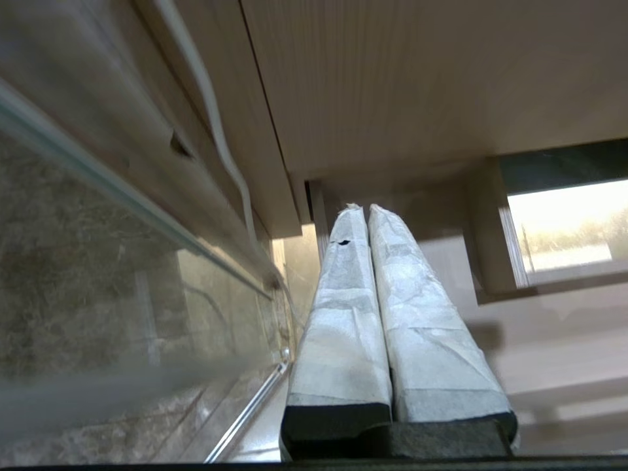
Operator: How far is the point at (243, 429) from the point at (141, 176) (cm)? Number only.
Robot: 58.6
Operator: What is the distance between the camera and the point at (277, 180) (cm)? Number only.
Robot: 44.7
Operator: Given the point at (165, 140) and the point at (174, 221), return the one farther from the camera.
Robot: point at (174, 221)
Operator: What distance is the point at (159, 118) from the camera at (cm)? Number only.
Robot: 24.3
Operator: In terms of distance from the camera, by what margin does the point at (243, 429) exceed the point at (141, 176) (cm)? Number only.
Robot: 45.3
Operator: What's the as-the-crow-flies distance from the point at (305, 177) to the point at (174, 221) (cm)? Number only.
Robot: 18.9
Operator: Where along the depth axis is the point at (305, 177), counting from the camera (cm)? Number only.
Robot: 47.9
